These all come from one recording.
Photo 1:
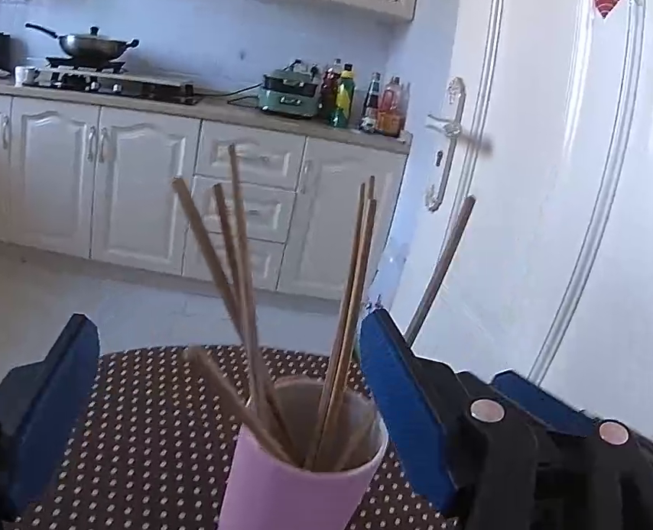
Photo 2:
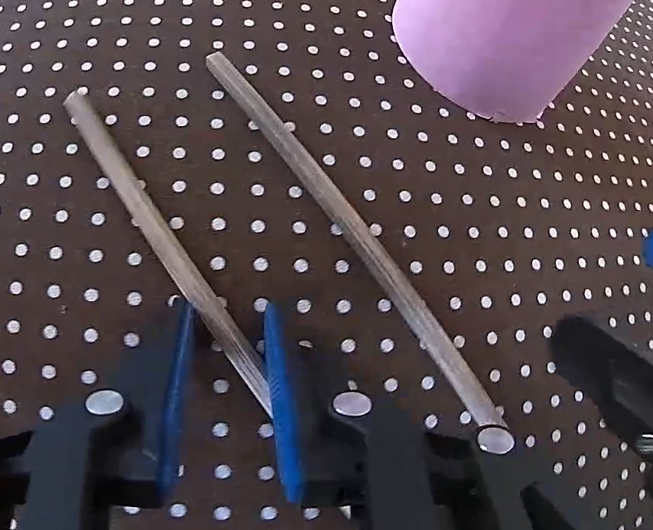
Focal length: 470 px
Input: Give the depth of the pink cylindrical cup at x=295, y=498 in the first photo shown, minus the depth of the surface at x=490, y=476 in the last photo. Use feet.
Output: 0.5 ft.
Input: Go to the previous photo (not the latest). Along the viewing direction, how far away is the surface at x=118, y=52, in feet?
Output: About 5.7 ft.
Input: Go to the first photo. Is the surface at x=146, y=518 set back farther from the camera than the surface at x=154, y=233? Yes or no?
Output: No.
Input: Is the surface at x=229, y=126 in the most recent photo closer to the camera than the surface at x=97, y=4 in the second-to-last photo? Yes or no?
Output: Yes.
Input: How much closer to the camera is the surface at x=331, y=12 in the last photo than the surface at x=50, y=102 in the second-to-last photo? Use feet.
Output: 4.4 ft.
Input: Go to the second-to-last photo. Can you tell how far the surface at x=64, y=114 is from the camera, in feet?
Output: About 5.1 ft.
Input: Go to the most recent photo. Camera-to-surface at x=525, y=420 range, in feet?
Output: About 0.6 ft.
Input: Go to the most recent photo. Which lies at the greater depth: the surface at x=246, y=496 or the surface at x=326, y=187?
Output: The surface at x=326, y=187.
